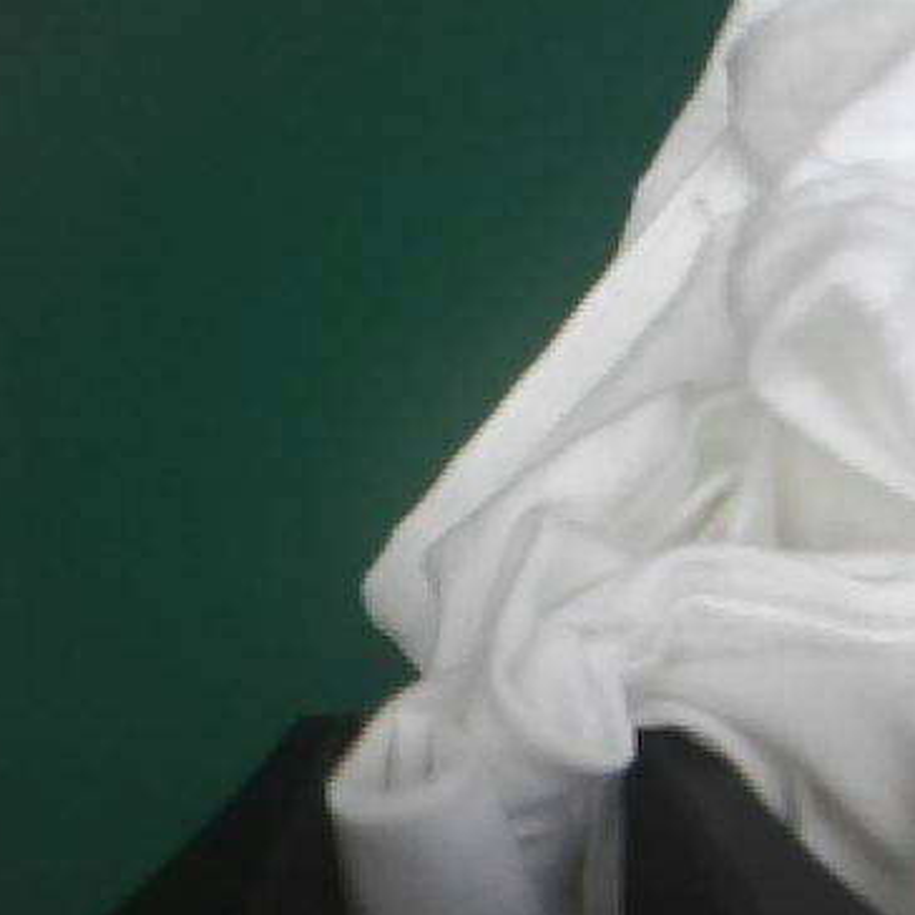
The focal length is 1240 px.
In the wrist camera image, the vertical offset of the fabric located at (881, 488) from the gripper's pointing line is 2.3 cm up.
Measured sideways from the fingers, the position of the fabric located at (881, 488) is 4.3 cm to the right.
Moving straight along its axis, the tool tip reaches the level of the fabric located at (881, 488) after 2.7 cm.
